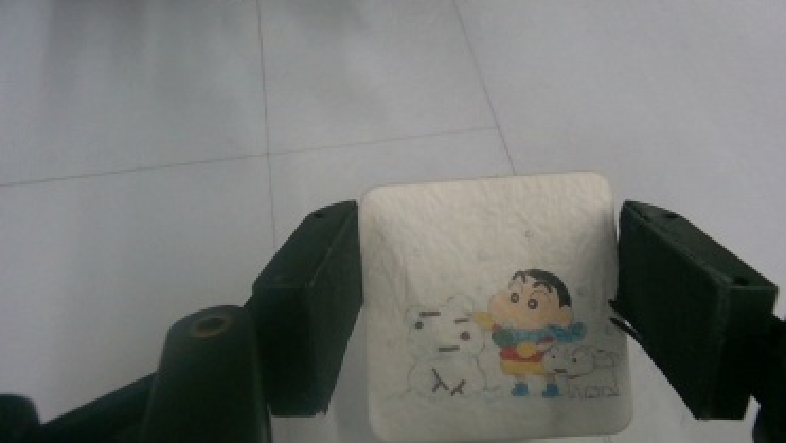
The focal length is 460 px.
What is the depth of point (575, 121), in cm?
19.9
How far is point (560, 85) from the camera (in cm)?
20.8
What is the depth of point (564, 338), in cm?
8.5
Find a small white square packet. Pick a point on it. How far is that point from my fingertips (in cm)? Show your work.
Where the fingertips would meet: pixel (484, 236), depth ≈ 11.2 cm
Small white square packet: pixel (496, 346), depth ≈ 8.5 cm
Forward = object depth − fingertip depth = 8.5 − 11.2 = -2.7 cm
Right of the fingertips ≈ 0.0 cm
Down from the fingertips ≈ 1.9 cm
Total distance = √(forward² + right² + down²) = √((-2.7)² + 0.0² + 1.9²) = 3.3 cm
